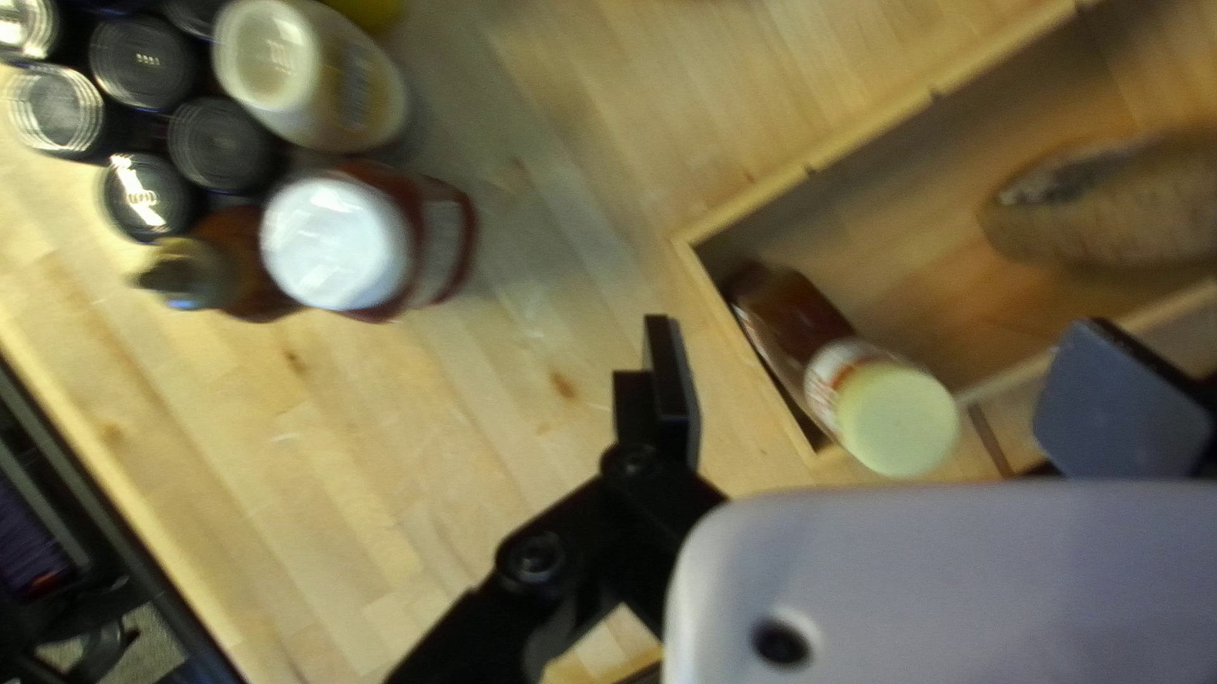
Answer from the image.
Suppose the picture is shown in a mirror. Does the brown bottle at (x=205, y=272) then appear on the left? no
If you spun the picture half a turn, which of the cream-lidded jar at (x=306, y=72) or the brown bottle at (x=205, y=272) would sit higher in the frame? the brown bottle
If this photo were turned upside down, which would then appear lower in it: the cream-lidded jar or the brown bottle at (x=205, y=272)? the cream-lidded jar
